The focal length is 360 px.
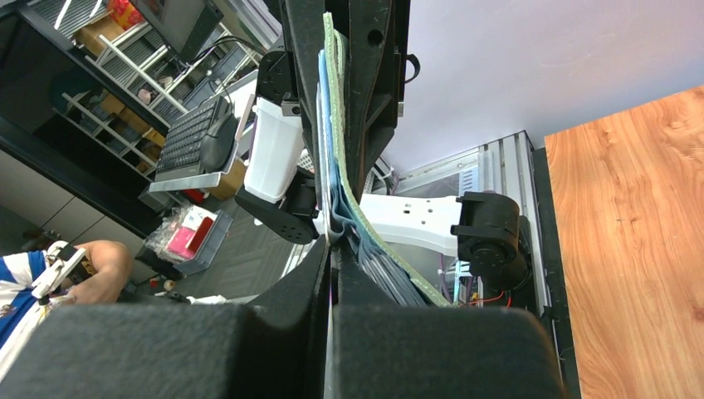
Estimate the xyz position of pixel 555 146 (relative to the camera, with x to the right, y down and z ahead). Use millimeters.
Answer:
(353, -86, 605)

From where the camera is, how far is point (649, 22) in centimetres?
49.8

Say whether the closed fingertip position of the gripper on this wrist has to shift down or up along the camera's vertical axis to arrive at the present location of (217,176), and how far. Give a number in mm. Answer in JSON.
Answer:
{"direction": "up", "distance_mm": 50}

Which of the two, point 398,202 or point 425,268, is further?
point 425,268

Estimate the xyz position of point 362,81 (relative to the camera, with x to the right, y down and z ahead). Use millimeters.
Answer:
(6, -55, 169)

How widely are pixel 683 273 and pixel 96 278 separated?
108.0 cm

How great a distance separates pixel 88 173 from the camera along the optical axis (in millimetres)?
3703

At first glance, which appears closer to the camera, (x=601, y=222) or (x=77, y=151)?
(x=601, y=222)

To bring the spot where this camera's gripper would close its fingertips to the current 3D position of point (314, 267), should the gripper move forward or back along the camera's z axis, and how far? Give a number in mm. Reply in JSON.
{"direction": "back", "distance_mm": 44}

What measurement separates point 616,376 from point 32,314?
1064 millimetres

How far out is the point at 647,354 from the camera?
358 millimetres

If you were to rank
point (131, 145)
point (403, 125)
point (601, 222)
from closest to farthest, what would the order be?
point (601, 222) → point (403, 125) → point (131, 145)

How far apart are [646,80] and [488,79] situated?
0.760 ft

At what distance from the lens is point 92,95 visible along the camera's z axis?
3.921m

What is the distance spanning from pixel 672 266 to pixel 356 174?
1.410 ft

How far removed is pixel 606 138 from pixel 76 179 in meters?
4.317

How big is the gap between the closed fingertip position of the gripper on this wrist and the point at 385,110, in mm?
92

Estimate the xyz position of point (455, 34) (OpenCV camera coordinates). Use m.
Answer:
(0.173, -0.265, 0.577)

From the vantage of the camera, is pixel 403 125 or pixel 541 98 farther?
pixel 403 125

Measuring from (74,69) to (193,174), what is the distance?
435.2cm

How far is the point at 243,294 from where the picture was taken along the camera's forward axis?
102.21 inches

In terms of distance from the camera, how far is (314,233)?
0.487 meters

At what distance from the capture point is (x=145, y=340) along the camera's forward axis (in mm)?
32

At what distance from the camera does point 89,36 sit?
355.2 cm

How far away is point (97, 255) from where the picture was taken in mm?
917

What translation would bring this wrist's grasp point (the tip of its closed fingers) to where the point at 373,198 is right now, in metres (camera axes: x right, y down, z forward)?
(0.039, -0.018, 0.333)

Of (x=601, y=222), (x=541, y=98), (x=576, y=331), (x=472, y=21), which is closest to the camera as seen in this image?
(x=576, y=331)
